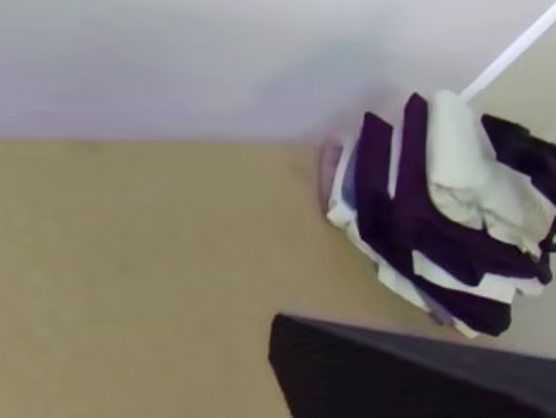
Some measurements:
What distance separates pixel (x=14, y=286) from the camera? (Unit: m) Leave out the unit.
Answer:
0.464
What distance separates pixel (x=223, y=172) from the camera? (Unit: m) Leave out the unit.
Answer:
0.709
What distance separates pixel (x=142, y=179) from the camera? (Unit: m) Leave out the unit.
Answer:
0.624
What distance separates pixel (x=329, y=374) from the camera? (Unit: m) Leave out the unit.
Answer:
0.094
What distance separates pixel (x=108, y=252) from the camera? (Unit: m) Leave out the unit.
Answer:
0.546
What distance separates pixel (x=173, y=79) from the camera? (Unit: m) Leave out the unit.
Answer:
0.719
